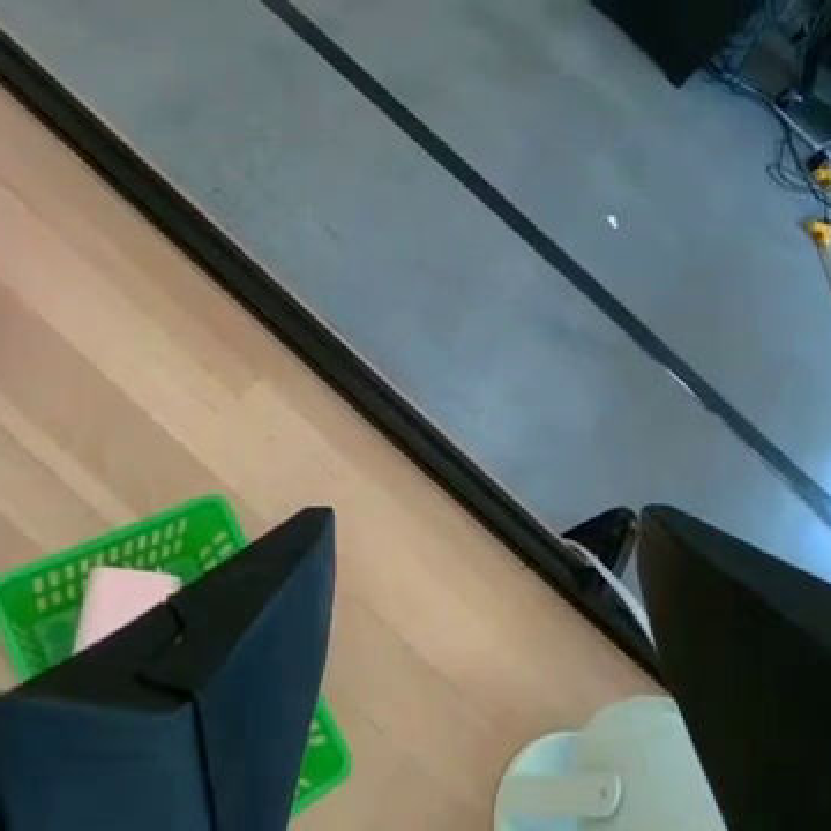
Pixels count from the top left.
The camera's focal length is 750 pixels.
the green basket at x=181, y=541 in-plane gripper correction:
13.6cm to the left, then 14.1cm down
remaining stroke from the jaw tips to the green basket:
23.8cm
